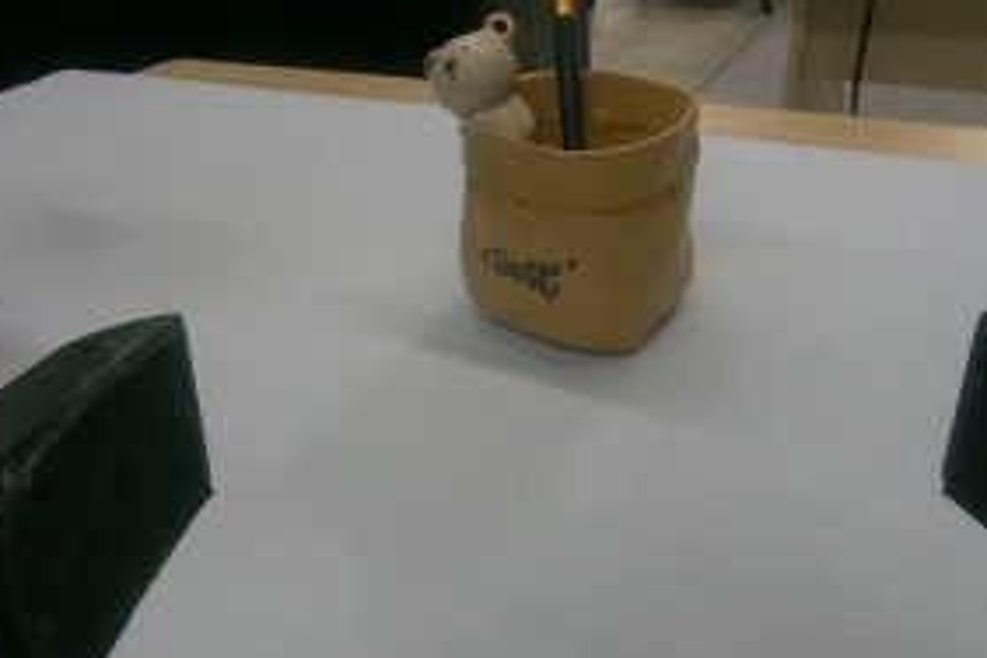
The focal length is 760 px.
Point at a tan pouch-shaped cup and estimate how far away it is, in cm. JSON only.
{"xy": [575, 229], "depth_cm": 23.7}
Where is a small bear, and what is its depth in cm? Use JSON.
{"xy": [474, 71], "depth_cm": 23.0}
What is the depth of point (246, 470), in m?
0.24
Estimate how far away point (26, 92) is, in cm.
60.0
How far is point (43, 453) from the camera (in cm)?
6.3
